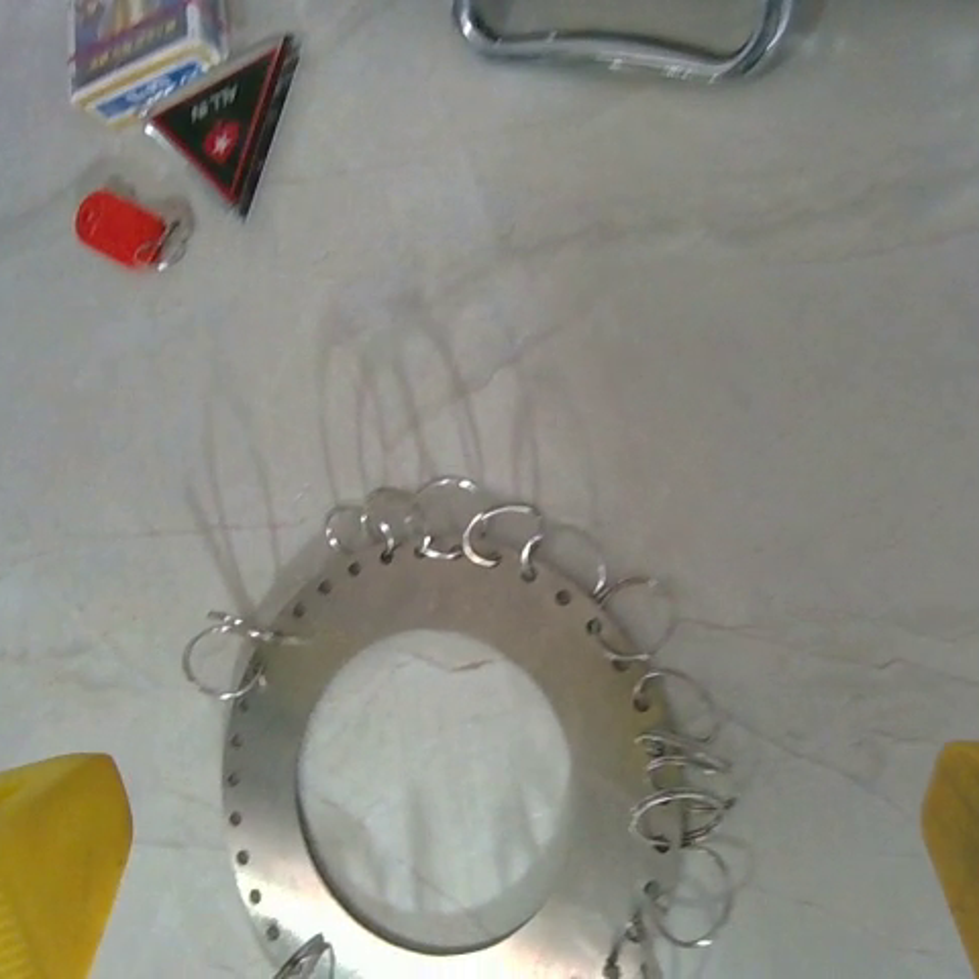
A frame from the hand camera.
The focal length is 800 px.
Q: If this photo were flipped top-to-bottom, on which side of centre would the dark red triangular tag at pixel 225,121 be: right or left?
A: left
Q: What sign is the small printed card at pixel 141,43's horizontal offset from centre if leftward counts as positive, negative or positive?
A: positive
